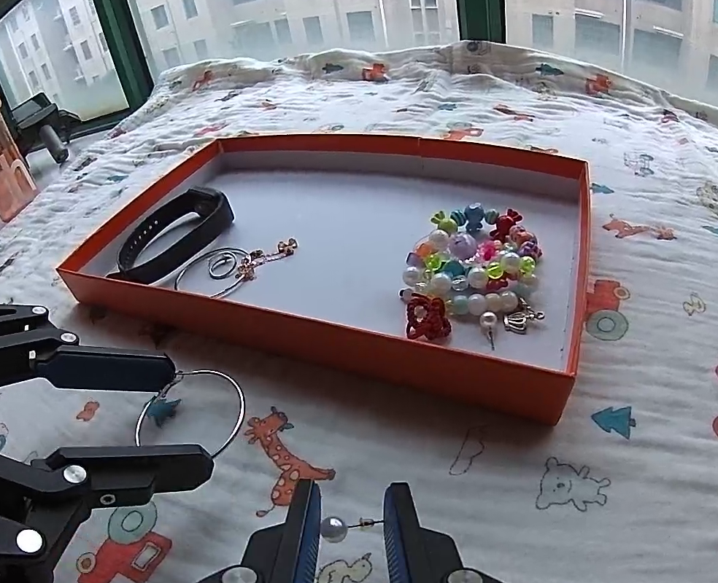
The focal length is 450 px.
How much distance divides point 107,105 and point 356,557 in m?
0.99

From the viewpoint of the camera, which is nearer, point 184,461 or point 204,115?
point 184,461

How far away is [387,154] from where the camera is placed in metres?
0.32

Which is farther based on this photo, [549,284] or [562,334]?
[549,284]

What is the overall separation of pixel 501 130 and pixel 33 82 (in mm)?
1102

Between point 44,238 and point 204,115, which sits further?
point 204,115

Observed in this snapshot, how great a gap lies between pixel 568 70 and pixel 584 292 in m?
0.41

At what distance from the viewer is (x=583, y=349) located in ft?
0.59

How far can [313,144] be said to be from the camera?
1.110 feet

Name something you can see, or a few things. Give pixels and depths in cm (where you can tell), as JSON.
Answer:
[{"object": "orange tray", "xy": [347, 364], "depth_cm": 18.0}, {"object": "pearl stud earring", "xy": [334, 530], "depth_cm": 13.1}, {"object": "large silver hoop earring", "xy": [194, 412]}, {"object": "patterned quilt", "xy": [676, 452], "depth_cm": 13.3}]

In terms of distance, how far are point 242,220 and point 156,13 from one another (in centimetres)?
61.8

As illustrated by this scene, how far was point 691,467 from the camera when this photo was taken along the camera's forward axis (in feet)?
0.41

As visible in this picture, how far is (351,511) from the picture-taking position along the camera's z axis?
0.14 meters

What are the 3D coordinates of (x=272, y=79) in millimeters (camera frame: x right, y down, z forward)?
(-118, -306, 580)

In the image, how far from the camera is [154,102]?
0.61 meters

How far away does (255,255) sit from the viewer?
0.26 meters

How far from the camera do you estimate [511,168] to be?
0.28 metres

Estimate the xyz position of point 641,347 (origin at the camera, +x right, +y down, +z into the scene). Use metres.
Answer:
(0.129, 0.020, 0.175)
